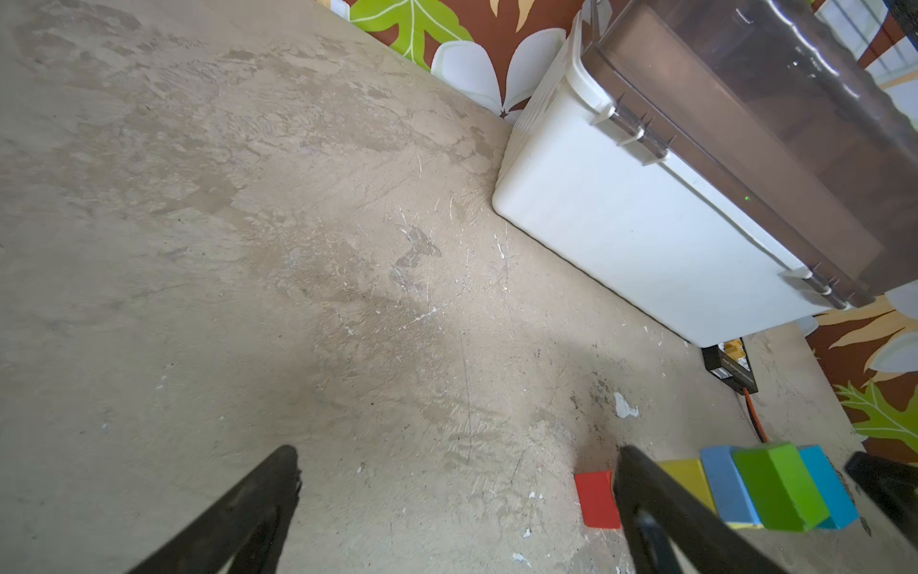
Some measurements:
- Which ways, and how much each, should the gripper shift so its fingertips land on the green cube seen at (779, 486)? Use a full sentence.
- The arm brings its fingertips to the green cube seen at (779, 486) by translating the gripper 5.6 inches to the right, 1.9 inches down and 1.0 inches forward.
